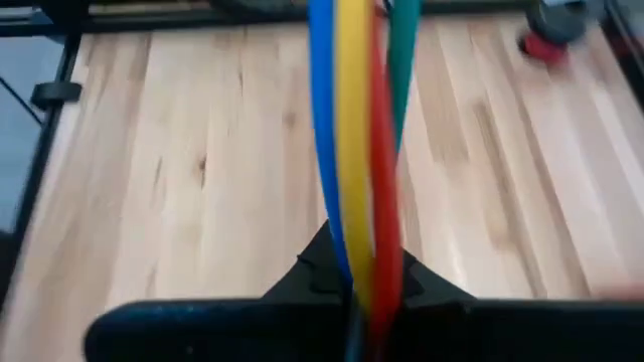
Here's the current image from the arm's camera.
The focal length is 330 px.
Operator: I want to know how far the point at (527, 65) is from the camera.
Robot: 43.1 cm
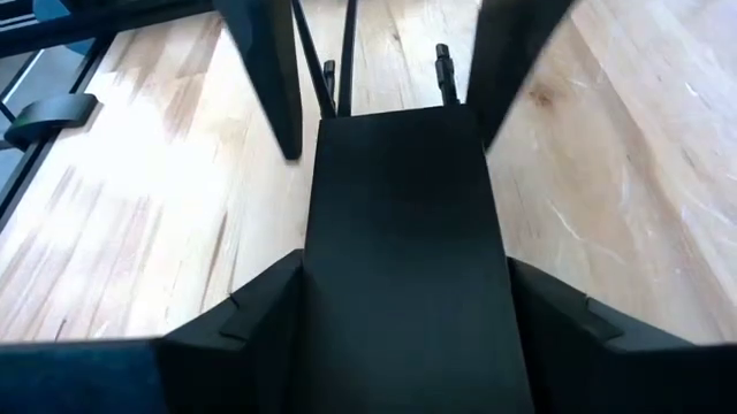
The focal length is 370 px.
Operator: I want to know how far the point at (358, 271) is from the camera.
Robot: 8.3 cm
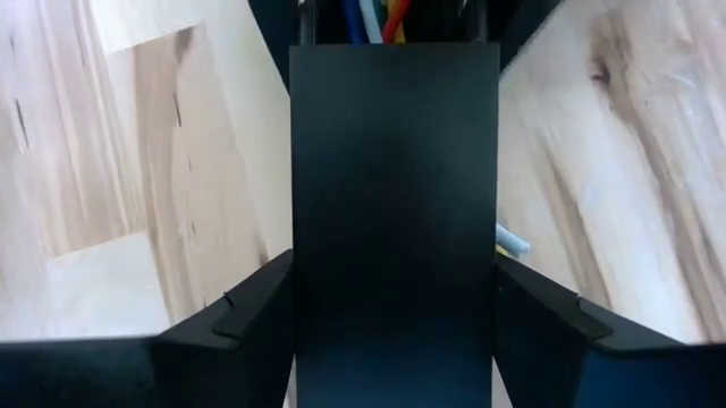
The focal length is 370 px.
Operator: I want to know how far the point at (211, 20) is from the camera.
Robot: 14.0 cm
